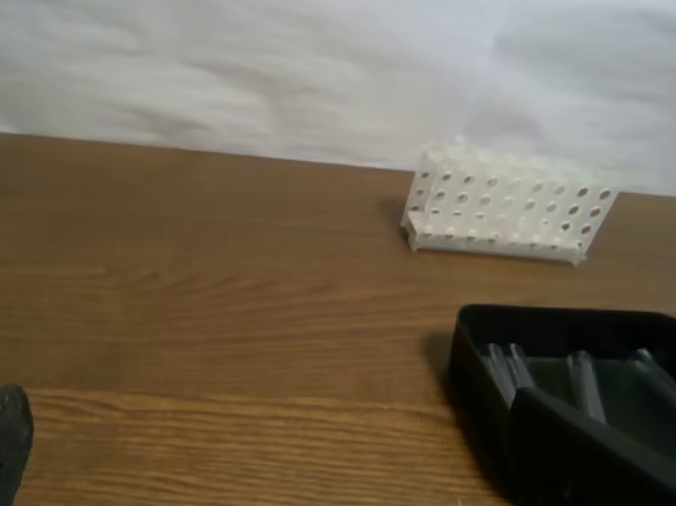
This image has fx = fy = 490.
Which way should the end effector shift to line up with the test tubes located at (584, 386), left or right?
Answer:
right
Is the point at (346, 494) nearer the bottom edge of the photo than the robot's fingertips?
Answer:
yes
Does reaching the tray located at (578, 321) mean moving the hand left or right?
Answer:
right
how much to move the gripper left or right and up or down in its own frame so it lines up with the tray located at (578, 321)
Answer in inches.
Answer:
right: 8.6; down: 5.3
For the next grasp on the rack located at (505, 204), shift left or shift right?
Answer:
right
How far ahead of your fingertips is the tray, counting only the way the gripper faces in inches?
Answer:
8.6
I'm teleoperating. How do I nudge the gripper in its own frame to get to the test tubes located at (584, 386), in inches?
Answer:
right: 8.6; down: 6.7; forward: 7.5
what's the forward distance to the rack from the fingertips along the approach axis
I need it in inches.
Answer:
14.4
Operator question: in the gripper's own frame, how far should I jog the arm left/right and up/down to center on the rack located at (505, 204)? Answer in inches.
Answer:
right: 8.6; down: 4.1
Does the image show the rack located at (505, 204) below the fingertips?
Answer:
no
